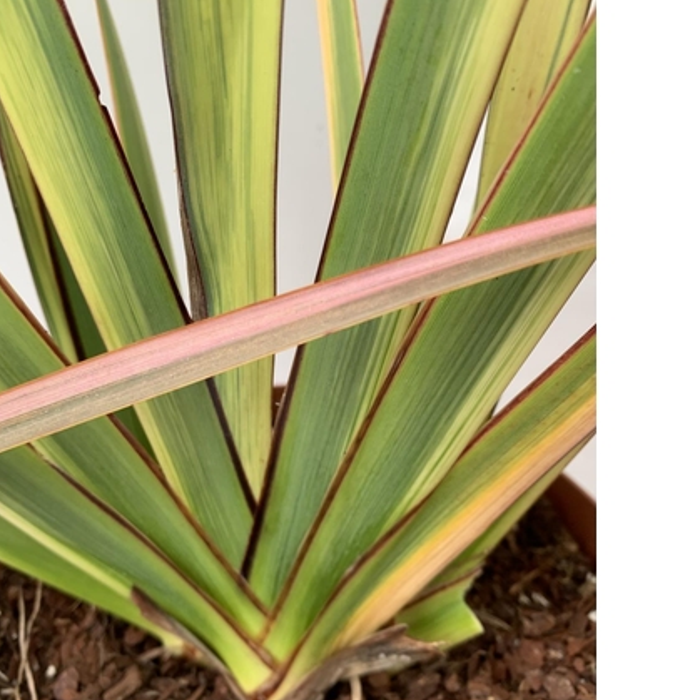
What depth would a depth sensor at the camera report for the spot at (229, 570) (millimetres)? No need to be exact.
409 millimeters
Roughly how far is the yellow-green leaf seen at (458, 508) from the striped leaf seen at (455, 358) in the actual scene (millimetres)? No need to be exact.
60 millimeters
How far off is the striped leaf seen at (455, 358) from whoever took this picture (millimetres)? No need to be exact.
357 millimeters
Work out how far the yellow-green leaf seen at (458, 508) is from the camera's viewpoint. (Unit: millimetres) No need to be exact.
390 millimeters
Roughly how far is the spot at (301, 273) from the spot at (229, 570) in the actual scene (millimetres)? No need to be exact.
195 millimeters
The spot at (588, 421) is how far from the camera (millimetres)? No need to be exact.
361 millimeters
